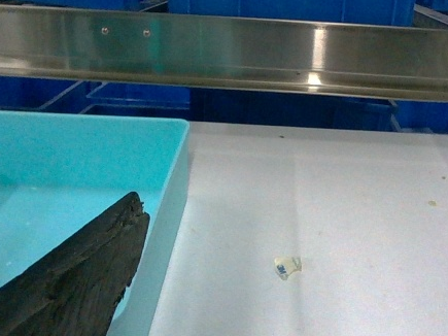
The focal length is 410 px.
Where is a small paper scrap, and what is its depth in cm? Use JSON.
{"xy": [288, 268], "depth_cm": 40.5}
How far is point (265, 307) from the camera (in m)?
0.366
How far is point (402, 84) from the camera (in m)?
0.563
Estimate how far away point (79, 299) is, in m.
0.073
